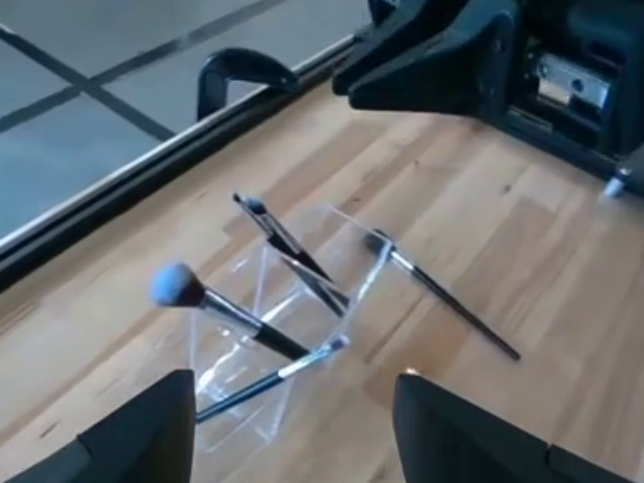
1. Estimate the distance from the camera to the dark-handled brush at pixel <373, 242>.
455 mm
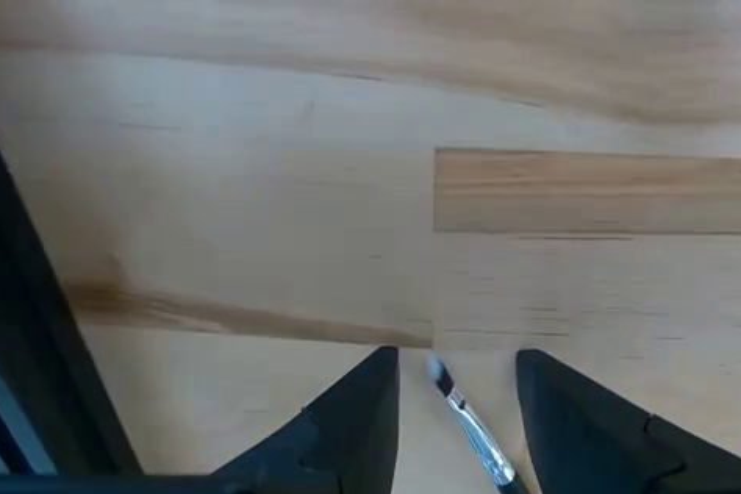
2. Estimate the distance from the camera to the brush at pixel <497, 466>.
130 mm
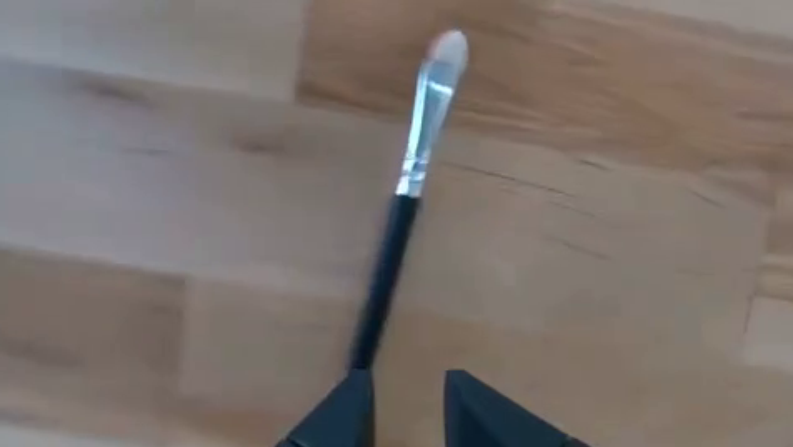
3. Estimate the distance from the camera to the thin brush at pixel <442, 70>.
127 mm
